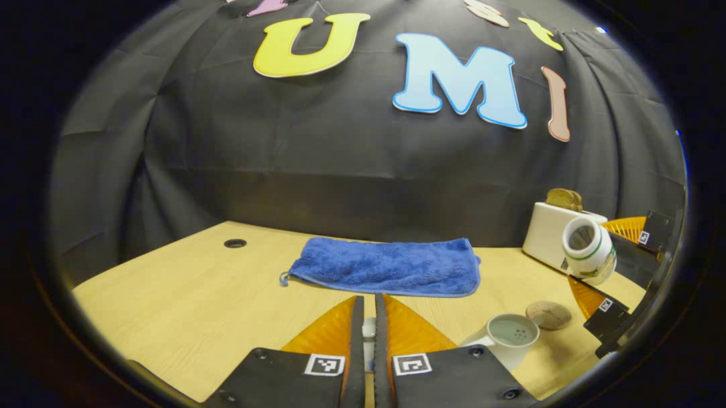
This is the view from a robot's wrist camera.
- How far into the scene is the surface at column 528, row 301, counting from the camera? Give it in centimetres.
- 25.0cm
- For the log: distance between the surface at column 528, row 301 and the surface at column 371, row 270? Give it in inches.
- 11.9in
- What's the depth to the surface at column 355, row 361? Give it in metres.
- 0.063m
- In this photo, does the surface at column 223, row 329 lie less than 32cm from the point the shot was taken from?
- yes
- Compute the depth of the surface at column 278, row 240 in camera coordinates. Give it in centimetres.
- 50.2cm
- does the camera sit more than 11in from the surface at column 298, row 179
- yes
